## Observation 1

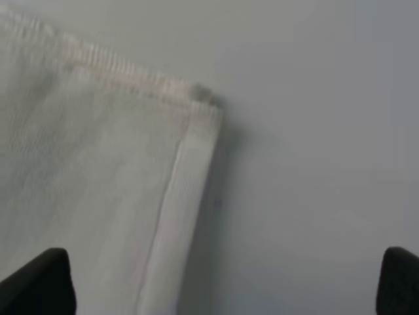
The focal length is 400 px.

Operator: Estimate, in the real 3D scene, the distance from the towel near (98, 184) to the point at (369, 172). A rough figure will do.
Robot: 6 inches
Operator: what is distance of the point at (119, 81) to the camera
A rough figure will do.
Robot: 8 inches
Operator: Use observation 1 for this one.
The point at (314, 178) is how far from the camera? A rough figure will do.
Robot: 9 inches
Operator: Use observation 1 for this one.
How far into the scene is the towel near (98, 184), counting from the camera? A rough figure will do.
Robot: 8 inches
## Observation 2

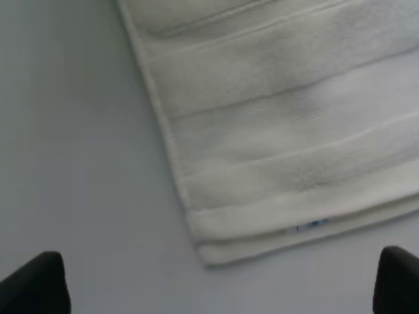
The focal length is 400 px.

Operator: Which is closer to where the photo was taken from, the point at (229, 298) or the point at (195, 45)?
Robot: the point at (195, 45)
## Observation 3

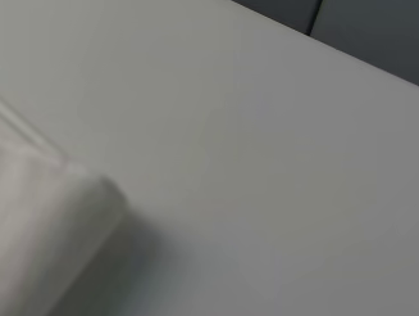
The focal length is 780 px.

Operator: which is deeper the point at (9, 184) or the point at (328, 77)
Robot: the point at (328, 77)
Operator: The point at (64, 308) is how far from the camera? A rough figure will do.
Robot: 17 inches
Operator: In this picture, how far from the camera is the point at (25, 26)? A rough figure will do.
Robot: 20 inches
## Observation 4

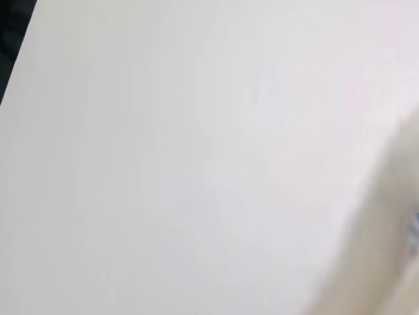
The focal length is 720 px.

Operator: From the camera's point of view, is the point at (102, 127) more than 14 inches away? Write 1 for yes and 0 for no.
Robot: 1
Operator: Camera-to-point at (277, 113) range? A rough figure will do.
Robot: 13 inches
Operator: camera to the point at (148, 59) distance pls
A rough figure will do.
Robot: 17 inches
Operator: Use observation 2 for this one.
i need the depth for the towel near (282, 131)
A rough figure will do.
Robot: 8 inches
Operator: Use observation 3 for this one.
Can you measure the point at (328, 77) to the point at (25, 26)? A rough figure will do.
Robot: 8 inches
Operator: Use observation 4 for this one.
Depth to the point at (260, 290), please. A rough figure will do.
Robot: 12 inches
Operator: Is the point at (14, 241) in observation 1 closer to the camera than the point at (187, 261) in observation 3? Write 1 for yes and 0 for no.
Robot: 1
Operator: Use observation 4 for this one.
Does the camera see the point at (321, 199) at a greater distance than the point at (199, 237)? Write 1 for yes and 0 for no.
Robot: 0
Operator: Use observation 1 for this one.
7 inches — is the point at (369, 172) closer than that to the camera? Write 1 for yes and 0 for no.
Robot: 0
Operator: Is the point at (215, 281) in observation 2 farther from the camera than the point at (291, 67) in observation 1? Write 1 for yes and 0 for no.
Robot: 0
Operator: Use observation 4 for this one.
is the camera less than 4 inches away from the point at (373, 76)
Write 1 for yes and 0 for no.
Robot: 0
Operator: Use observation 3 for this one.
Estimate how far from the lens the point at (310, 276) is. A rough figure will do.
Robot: 18 inches
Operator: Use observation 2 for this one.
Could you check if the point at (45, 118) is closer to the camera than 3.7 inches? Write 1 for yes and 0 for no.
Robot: 0
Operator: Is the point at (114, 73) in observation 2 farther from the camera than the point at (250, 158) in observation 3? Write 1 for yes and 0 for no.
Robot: 0
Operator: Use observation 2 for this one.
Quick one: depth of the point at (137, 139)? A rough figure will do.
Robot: 8 inches
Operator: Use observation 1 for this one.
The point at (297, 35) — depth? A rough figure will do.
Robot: 10 inches
